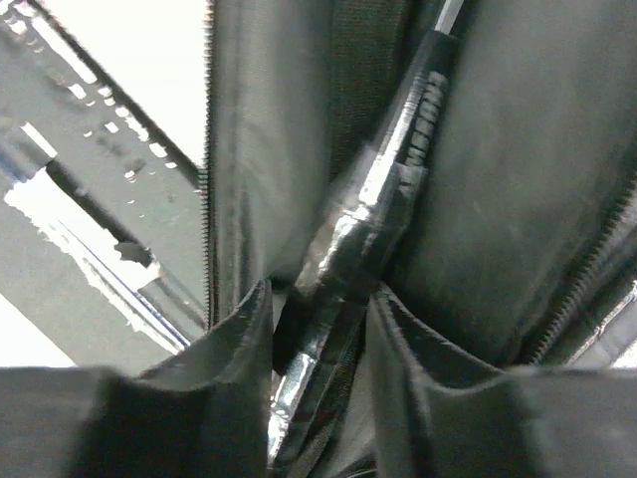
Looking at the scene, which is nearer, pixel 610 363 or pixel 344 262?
pixel 344 262

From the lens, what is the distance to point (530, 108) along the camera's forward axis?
141 mm

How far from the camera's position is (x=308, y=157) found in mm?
141

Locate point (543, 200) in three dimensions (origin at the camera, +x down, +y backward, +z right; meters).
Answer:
(-0.014, -0.151, 0.080)

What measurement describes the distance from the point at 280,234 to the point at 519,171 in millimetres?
86

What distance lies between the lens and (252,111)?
144 millimetres

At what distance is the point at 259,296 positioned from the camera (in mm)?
120

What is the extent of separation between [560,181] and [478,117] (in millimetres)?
42

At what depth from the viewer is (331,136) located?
138 mm

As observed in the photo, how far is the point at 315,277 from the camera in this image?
127mm

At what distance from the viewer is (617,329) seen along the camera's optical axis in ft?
0.531

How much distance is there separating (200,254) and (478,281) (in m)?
0.121

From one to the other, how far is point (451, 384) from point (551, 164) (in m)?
0.138

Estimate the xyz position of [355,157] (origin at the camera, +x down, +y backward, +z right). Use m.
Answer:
(-0.025, -0.131, 0.011)

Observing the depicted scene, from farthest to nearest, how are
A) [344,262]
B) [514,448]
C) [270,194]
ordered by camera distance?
[270,194] > [344,262] > [514,448]

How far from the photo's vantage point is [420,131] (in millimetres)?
126

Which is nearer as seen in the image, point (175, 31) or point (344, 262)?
point (344, 262)

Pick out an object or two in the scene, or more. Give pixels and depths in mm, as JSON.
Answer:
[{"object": "glossy black racket handle", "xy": [386, 179], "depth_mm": 123}]
